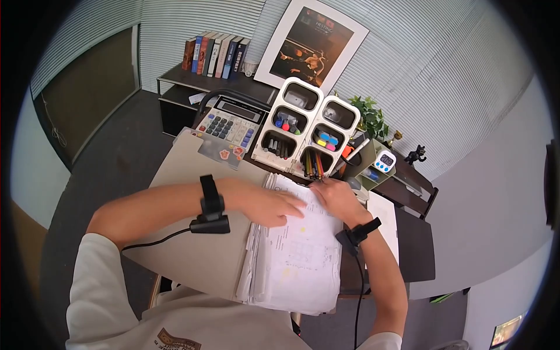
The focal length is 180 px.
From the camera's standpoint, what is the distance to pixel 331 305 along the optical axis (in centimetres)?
31.9

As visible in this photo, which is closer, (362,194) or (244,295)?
(244,295)

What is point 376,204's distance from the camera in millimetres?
691

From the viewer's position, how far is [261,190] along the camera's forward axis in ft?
1.018

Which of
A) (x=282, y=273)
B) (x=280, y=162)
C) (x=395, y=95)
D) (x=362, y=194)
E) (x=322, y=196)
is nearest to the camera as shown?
(x=282, y=273)

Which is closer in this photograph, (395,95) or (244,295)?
(244,295)

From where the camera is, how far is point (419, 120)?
1.064 meters

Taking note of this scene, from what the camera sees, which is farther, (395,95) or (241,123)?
(395,95)

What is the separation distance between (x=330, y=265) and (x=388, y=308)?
0.171 m

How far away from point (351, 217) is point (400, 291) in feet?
0.655

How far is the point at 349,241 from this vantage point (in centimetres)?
38.4

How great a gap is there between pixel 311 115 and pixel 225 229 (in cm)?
31.1

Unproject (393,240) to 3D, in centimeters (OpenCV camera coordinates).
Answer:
(45.1, 23.0, 61.8)

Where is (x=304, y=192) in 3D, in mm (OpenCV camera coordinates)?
(50, 19, 449)

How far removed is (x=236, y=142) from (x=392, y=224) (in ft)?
2.237

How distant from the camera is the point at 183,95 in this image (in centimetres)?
90.8

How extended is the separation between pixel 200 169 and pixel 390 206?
745mm

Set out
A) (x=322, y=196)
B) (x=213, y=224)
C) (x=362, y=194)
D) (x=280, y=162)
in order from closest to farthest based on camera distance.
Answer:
(x=213, y=224) → (x=322, y=196) → (x=280, y=162) → (x=362, y=194)

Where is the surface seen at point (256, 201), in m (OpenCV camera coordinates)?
(-0.046, 0.027, 0.290)

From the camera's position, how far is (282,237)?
378 mm

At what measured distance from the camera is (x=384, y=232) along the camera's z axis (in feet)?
2.070

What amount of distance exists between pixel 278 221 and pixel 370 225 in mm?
200

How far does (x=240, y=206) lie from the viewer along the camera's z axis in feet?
0.900
